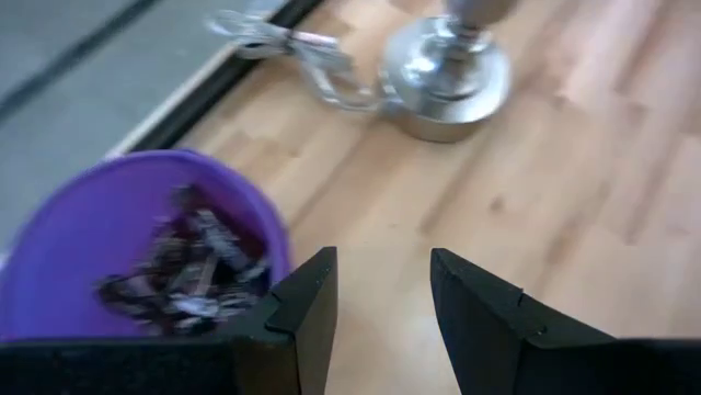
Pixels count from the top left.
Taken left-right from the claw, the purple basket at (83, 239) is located eighteen centimetres to the left.
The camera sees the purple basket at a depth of twenty-two centimetres.
